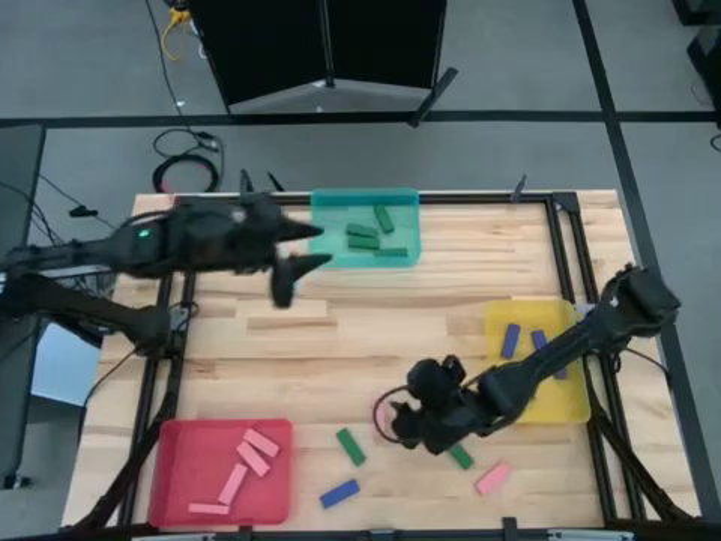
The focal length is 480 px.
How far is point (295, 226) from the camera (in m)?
0.738
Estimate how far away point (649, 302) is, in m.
0.665
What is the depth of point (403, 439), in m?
0.803
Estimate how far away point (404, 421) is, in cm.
80.1
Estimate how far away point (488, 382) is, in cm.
71.2
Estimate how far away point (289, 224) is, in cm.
73.3
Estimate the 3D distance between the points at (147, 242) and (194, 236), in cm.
9.3
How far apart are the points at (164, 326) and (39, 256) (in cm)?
30.2
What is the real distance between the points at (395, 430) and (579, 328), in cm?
33.9
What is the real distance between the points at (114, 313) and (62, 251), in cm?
22.3
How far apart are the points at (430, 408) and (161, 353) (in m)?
0.539
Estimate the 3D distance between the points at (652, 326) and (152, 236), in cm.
68.4
